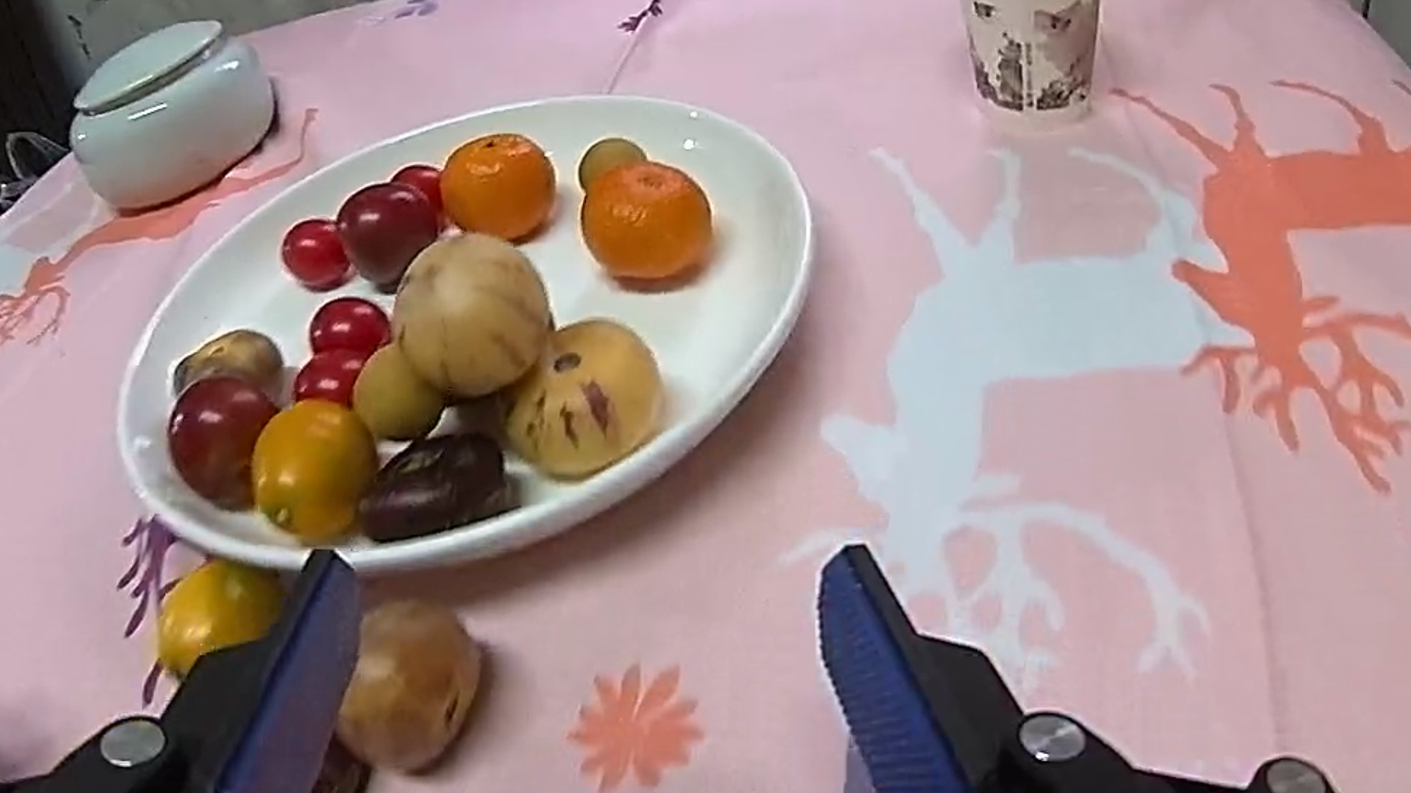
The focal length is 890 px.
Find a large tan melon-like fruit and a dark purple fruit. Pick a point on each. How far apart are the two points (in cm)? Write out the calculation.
Large tan melon-like fruit: at (470, 316), depth ~ 22.1 cm
Dark purple fruit: at (437, 487), depth ~ 22.3 cm
Gap in the image plane ~ 4.5 cm
Depth gap = 22.3 - 22.1 = 0.2 cm
Total distance = sqrt(gap in the image plane**2 + depth gap**2) = sqrt(4.5**2 + 0.2**2) = 4.5 cm
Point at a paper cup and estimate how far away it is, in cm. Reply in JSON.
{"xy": [1028, 23], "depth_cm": 31.1}
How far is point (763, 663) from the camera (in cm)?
20.1
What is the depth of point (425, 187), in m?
0.372
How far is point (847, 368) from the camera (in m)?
0.267
